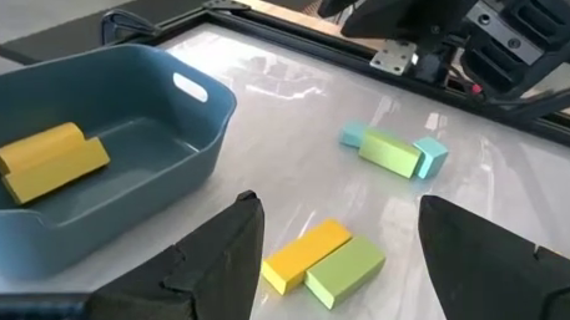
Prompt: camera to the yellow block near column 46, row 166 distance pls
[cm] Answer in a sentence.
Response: The z-distance from the camera to the yellow block near column 46, row 166 is 32.7 centimetres.

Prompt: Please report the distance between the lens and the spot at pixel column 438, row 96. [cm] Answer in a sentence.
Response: The distance from the camera to the spot at pixel column 438, row 96 comes out to 58.0 centimetres.

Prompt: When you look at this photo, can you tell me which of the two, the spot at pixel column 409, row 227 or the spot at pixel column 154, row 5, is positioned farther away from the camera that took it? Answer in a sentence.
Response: In terms of distance to the camera, between the spot at pixel column 409, row 227 and the spot at pixel column 154, row 5 the larger belongs to the spot at pixel column 154, row 5.

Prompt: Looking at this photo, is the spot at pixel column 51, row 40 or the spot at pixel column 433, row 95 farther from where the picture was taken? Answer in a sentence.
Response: Between the spot at pixel column 51, row 40 and the spot at pixel column 433, row 95, the more distant from the lens is the spot at pixel column 51, row 40.

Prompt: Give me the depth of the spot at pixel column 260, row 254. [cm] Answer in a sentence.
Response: The distance from the camera to the spot at pixel column 260, row 254 comes out to 10.1 centimetres.

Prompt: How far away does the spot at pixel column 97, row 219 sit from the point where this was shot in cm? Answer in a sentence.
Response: The distance between the lens and the spot at pixel column 97, row 219 is 27.5 centimetres.

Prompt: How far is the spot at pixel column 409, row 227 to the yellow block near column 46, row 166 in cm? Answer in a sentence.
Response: The distance from the spot at pixel column 409, row 227 to the yellow block near column 46, row 166 is 31.2 centimetres.

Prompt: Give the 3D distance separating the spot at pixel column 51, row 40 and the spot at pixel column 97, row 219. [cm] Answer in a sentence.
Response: The 3D distance between the spot at pixel column 51, row 40 and the spot at pixel column 97, row 219 comes to 246.6 centimetres.

